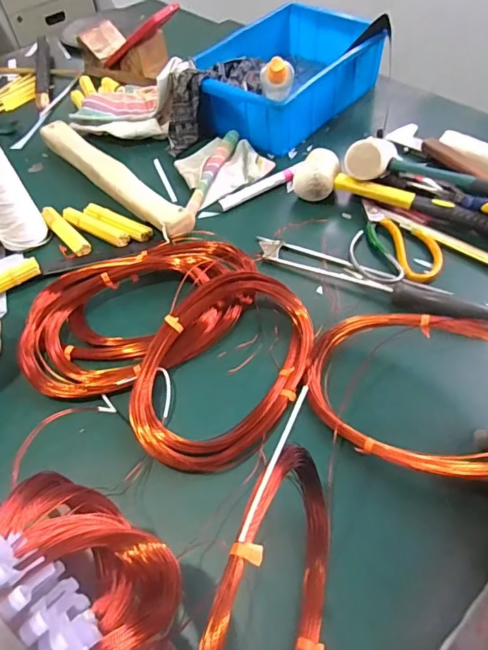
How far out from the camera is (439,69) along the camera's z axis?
139.3 centimetres

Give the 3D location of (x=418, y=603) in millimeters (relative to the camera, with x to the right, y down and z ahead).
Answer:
(124, 198, 331)

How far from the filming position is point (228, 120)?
2.240 ft

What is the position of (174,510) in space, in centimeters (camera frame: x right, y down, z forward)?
(-5.8, 15.4, 38.6)

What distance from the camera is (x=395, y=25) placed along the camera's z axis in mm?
1310

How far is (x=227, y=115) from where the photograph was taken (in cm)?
67.5

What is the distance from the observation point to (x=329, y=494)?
374 millimetres

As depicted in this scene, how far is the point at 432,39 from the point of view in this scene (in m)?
1.345

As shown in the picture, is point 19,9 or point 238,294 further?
point 19,9

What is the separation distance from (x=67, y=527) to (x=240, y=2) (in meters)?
1.751

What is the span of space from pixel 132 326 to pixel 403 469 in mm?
309

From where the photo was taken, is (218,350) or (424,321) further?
(218,350)

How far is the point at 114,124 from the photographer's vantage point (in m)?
0.721

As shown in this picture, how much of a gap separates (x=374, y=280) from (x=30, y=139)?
0.603m

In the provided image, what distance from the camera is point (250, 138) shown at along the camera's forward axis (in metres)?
0.676

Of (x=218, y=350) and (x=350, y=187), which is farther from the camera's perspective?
(x=350, y=187)

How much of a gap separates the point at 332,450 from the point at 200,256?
10.00 inches

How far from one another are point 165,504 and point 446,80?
1514 millimetres

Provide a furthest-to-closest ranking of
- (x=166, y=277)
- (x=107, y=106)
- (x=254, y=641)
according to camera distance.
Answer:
(x=107, y=106)
(x=166, y=277)
(x=254, y=641)

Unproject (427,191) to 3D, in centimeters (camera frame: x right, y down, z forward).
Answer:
(22.4, -16.4, 57.0)

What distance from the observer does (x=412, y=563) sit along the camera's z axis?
1.135 ft

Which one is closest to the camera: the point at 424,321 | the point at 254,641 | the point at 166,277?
the point at 254,641

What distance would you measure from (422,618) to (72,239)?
52.3 centimetres
